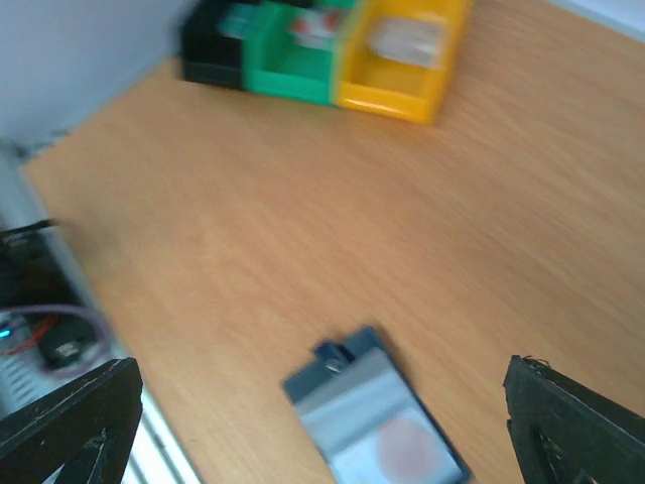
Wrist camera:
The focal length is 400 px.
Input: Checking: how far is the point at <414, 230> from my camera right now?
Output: Roughly 17.1 inches.
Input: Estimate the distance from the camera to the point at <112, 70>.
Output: Roughly 26.2 inches.
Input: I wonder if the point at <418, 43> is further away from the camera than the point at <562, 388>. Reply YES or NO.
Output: YES.
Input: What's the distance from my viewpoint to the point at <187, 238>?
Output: Roughly 19.1 inches.
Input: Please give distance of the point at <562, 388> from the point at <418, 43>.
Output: Roughly 20.9 inches.
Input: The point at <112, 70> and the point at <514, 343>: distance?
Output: Roughly 28.4 inches.
